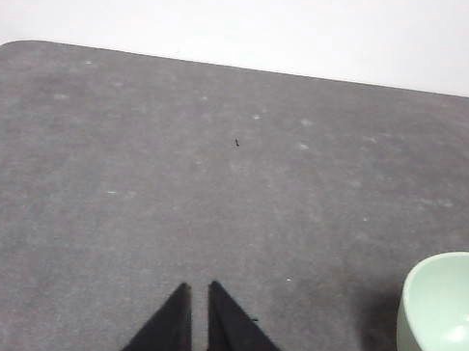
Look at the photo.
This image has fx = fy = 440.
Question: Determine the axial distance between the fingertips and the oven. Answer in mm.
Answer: oven not visible

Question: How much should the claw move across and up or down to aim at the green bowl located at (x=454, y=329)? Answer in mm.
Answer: right by 156 mm / down by 105 mm

